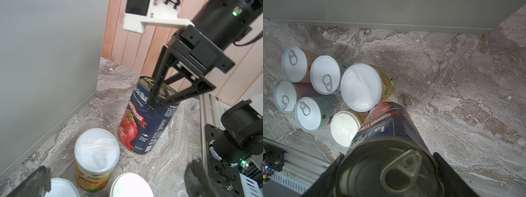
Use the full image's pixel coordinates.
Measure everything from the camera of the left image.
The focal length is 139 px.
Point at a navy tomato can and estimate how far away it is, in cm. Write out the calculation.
Location: (148, 119)
Edges: (126, 106), (165, 127)
Apparent span = sqrt((165 - 126)^2 + (127 - 106)^2) = 44 px
Actual span: about 6.9 cm
Depth = focal length * actual span / apparent span = 139 * 6.9 / 44 = 21.8 cm
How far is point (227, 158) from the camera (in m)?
0.344
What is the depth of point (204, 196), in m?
0.074
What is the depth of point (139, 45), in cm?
67.5
